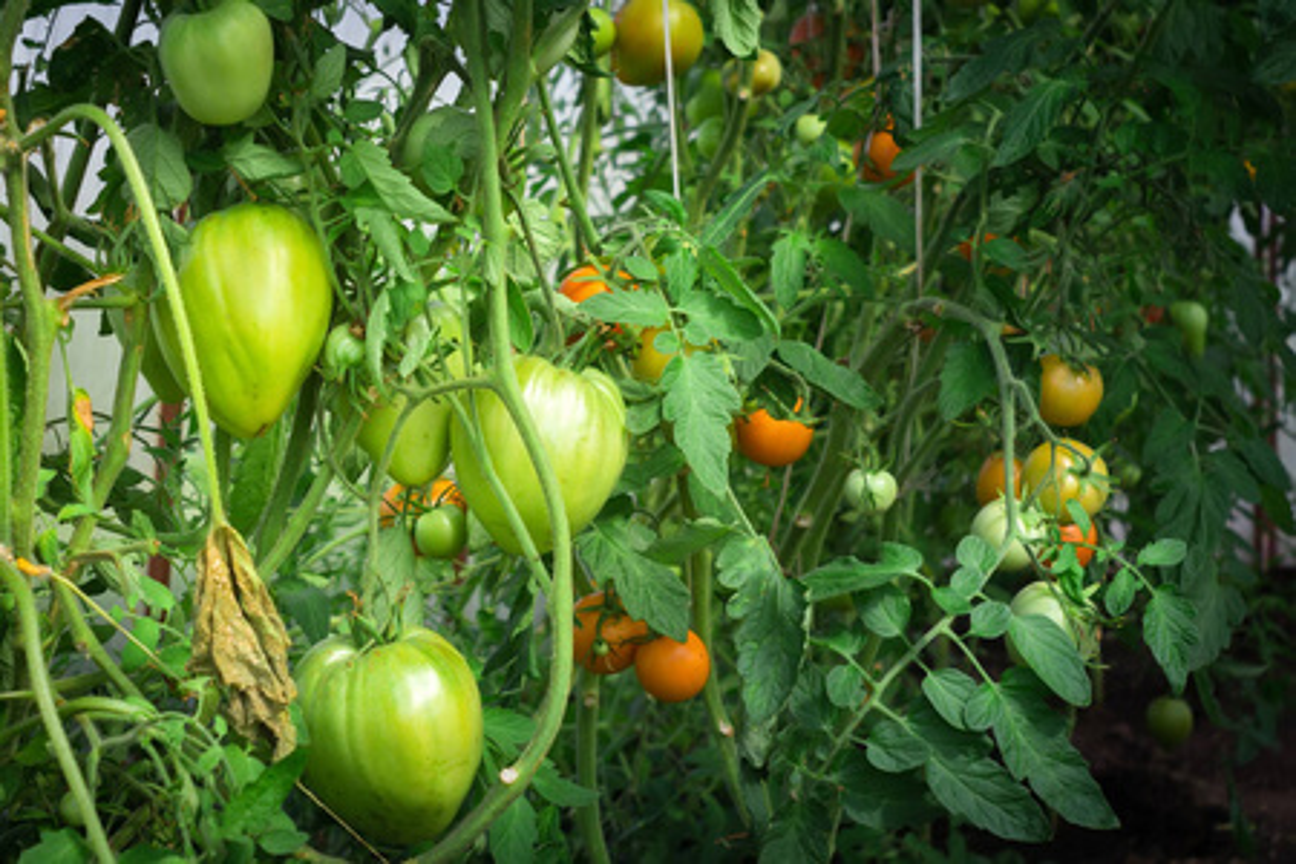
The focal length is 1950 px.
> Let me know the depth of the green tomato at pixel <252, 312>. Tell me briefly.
0.880 m.
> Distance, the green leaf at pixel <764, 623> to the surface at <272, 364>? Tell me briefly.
roughly 0.305 m
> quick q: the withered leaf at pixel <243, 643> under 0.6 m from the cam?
no
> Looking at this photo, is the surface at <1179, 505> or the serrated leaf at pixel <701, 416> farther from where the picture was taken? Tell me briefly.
It would be the surface at <1179, 505>.
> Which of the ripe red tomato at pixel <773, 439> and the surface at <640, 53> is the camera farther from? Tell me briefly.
The surface at <640, 53> is deeper.
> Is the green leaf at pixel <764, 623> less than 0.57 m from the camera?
no
